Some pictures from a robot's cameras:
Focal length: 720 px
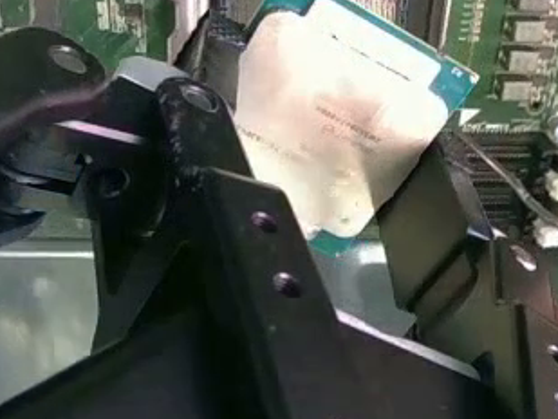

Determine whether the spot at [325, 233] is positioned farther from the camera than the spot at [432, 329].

yes

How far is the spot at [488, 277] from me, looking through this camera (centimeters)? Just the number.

12.0

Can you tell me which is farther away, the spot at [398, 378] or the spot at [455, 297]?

spot at [455, 297]

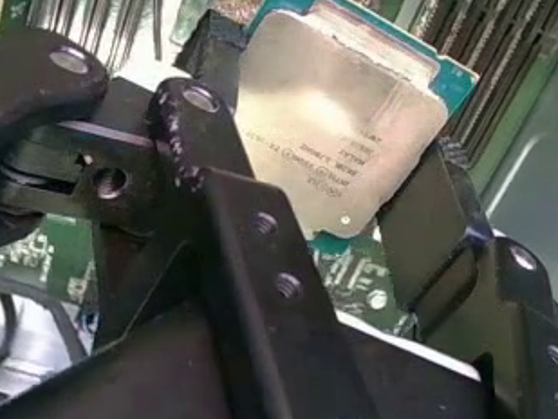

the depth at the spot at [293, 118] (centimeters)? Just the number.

14.2

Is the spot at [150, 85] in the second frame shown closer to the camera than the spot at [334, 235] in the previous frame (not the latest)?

yes

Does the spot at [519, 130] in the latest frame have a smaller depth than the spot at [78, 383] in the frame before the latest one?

no

